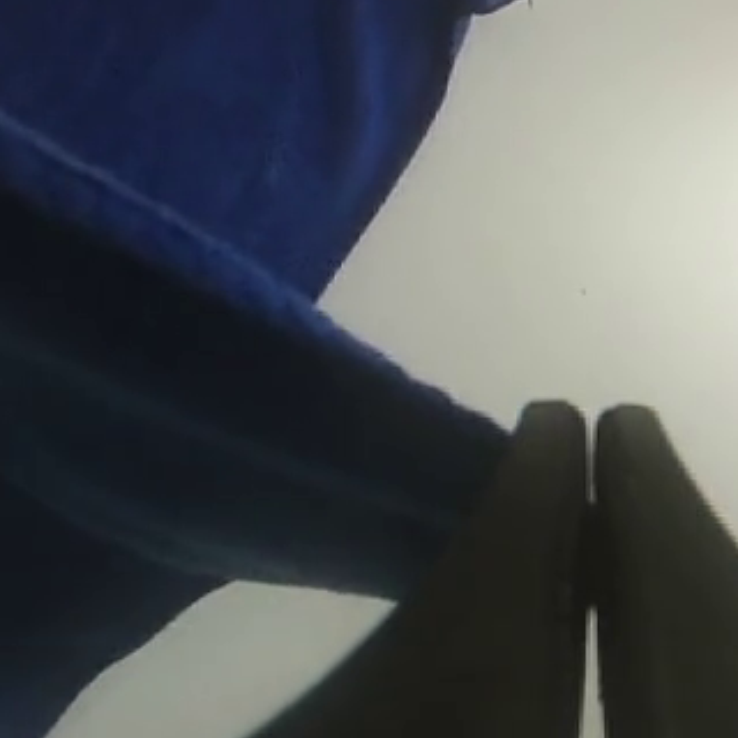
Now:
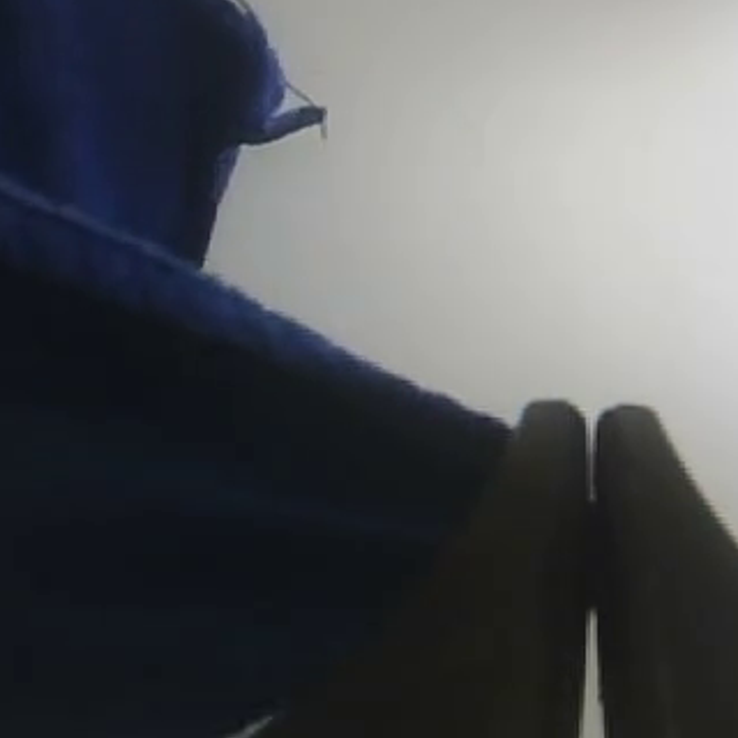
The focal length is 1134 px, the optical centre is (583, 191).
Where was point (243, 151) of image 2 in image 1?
[473, 19]
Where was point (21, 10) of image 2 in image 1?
out of view
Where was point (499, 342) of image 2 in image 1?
[661, 190]
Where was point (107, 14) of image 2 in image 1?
out of view
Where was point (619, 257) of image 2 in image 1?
out of view
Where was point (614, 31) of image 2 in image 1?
out of view
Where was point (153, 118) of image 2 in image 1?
out of view
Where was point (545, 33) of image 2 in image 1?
out of view
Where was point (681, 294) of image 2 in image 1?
out of view
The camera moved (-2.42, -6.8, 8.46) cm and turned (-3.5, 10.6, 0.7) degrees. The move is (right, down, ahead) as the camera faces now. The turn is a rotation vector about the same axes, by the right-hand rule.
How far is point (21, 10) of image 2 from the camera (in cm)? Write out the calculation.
Same point in image 1: out of view, so can't triangulate
Depth by eye ≈ 25.0 cm
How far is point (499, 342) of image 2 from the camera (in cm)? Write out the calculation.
Same point in image 1: (661, 190)
Lens distortion: small
Without the rotation = (661, 190) rotated by (3.5, -10.6, -0.7) degrees = (450, 121)
Parallax in y = 121 − 342 = -221 px
Pixels from centre = 121 − 191 = -70 px
Depth = (focal length × move down − pixels from centre × move ahead) ÷ parallax = (1134 × (-6.8) − (-70) × 8.46) ÷ (-221) = (-7711.2 − (-592.2)) ÷ (-221) = -7119 ÷ (-221) = 32.2 cm
